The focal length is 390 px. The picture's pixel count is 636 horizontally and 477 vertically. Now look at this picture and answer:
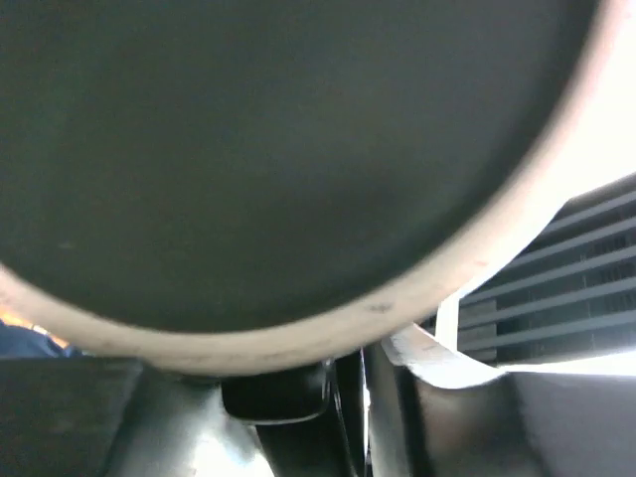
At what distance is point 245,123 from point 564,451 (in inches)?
2.40

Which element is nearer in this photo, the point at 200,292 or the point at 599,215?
the point at 200,292

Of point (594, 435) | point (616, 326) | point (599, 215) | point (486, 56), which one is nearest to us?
point (594, 435)

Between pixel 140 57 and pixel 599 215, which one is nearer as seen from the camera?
pixel 140 57

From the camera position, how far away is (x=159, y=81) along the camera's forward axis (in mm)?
68

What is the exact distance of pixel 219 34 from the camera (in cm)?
6.8

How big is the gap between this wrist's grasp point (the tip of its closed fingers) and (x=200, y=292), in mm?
89

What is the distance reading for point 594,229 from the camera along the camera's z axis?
6.340 ft

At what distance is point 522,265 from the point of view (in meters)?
2.22

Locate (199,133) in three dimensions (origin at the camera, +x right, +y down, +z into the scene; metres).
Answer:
(-0.022, -0.018, 0.067)

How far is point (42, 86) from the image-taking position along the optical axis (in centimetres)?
6.6

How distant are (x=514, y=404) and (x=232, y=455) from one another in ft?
0.16

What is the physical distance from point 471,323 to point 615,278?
79.7 cm

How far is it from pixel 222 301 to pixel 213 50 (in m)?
0.04

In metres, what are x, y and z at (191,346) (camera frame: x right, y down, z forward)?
(-0.020, 0.017, 0.060)

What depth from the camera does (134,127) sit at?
0.07 m

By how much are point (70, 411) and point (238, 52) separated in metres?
0.06

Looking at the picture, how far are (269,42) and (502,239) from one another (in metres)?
0.05

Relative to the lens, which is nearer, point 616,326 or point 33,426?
point 33,426

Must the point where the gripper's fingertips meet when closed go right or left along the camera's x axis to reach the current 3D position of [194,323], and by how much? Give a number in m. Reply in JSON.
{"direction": "left", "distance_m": 0.022}

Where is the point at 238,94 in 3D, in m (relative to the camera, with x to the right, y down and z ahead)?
(-0.015, -0.025, 0.067)

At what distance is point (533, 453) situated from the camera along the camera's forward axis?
29mm

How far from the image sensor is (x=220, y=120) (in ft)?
0.22

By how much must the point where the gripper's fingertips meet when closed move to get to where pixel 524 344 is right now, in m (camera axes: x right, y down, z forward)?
(1.021, 0.515, 1.807)

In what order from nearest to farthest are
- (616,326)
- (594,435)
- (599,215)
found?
(594,435)
(616,326)
(599,215)

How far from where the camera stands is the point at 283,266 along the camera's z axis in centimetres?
6.4

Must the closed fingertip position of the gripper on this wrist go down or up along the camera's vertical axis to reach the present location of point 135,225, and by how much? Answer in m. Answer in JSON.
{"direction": "up", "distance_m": 0.022}
